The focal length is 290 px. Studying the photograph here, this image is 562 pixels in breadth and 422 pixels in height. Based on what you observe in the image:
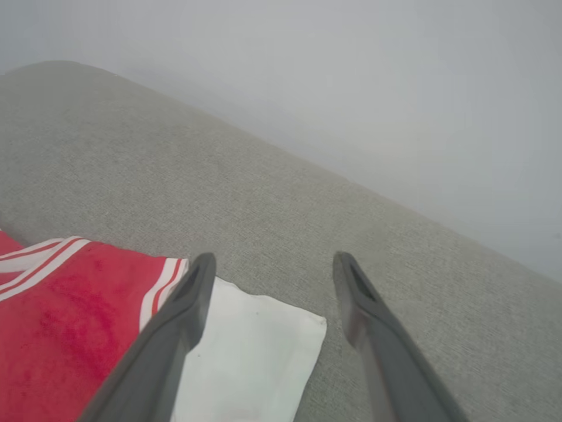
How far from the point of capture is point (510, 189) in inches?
15.41

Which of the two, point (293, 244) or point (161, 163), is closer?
point (293, 244)

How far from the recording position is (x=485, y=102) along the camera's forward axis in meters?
0.341

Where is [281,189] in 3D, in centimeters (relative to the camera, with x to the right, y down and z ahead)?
(0.0, -2.3, 31.6)

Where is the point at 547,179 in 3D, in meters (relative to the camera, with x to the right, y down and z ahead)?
(0.330, -0.040, 0.361)

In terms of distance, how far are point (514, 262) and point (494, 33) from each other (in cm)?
23.9

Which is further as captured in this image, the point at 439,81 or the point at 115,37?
the point at 115,37

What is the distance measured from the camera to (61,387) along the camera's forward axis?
14.7 cm

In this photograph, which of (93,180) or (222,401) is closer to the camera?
(222,401)

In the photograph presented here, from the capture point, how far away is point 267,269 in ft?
0.810

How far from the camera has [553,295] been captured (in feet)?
0.918

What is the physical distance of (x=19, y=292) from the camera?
178mm

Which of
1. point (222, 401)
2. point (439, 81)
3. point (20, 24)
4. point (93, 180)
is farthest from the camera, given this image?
point (20, 24)

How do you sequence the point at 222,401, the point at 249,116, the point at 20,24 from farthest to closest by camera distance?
the point at 20,24 > the point at 249,116 > the point at 222,401

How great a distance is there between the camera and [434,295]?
25.5 cm

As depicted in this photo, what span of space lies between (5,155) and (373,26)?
1.475ft

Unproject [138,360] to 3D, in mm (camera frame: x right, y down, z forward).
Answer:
(-32, 34, 63)

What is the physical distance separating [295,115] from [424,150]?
0.661 ft

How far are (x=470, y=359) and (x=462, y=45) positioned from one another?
31.2 centimetres

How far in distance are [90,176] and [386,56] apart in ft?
1.213

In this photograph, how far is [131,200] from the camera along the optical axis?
0.906 feet

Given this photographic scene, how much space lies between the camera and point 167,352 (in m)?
0.069

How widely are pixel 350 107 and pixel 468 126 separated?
0.151 metres
